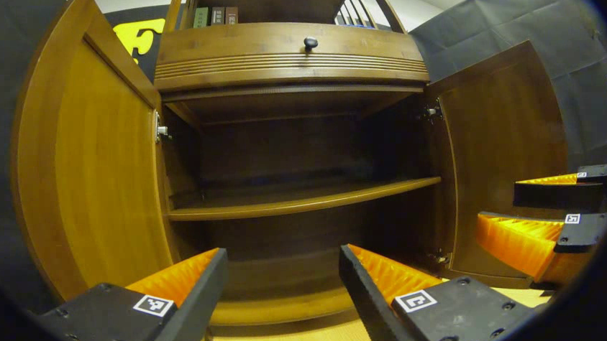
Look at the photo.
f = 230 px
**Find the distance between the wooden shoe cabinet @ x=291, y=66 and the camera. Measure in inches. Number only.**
14.3

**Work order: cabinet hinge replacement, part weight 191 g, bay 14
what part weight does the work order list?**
The work order lists a part weight of 191 g.

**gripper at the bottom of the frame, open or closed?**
Open, jaws apart

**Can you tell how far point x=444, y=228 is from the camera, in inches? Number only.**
17.7

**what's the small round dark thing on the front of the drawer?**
It's the drawer's knob.

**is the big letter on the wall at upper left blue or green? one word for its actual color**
Yellow

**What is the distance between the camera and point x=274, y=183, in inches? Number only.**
27.0

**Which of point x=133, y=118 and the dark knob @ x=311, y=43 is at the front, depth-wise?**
point x=133, y=118

